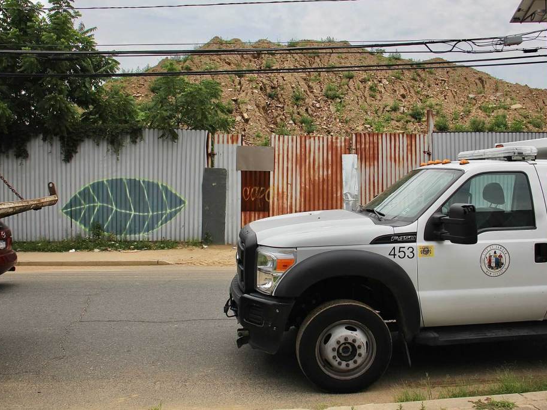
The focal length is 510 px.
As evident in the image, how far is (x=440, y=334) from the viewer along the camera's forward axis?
14.4 feet

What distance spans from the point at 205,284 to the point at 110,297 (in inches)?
68.1

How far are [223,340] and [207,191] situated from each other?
8591 mm

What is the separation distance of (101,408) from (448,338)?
9.60 feet

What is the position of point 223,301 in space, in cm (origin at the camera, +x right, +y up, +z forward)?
(-76, -147, 782)

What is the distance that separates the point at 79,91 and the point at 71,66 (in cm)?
68

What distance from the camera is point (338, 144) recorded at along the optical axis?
14.4 m

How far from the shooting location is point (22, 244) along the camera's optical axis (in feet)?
45.1

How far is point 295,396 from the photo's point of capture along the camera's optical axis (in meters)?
4.34

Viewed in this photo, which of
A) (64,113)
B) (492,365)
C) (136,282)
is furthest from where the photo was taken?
(64,113)

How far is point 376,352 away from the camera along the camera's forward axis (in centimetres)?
425

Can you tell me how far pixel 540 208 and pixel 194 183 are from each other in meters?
10.7

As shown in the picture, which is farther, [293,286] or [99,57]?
[99,57]

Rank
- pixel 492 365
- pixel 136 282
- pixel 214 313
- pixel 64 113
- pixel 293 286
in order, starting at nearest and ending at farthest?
pixel 293 286
pixel 492 365
pixel 214 313
pixel 136 282
pixel 64 113

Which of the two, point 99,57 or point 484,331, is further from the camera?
point 99,57

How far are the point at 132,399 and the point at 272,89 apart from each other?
3435 centimetres

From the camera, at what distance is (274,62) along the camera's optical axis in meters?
41.8

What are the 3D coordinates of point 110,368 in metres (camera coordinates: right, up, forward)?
(-1.61, -1.61, 5.06)

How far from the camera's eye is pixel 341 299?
14.5ft

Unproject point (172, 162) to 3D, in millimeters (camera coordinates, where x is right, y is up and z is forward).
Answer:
(-2805, 1185, 14233)

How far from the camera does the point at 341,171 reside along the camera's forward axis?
1438cm

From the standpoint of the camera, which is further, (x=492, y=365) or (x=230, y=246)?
(x=230, y=246)

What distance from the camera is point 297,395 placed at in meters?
4.34
